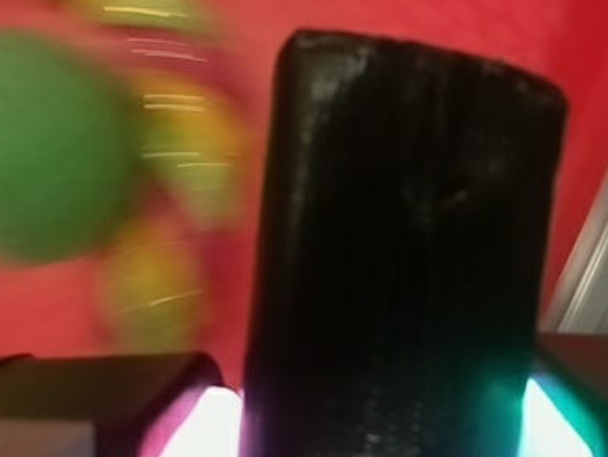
What depth would a depth sensor at the camera report for the spot at pixel (75, 260)? Answer in mm.
130
Depth reading at the spot at pixel (246, 69)? Answer in mm.
130
What's the z-distance of the spot at pixel (77, 317) from the camera? Answer in mm.
132
Work out how far the spot at pixel (74, 319) is from the camera's viewpoint. Answer in mm.
132
Give me the direct distance from the spot at pixel (75, 260) to the spot at pixel (336, 22). Answer in mm.
85
Based on this photo, what's the distance between the spot at pixel (600, 51) and the spot at pixel (246, 69)? Answer in mm.
94
what is distance between the spot at pixel (77, 317) and the spot at pixel (470, 20)
Answer in mm.
123
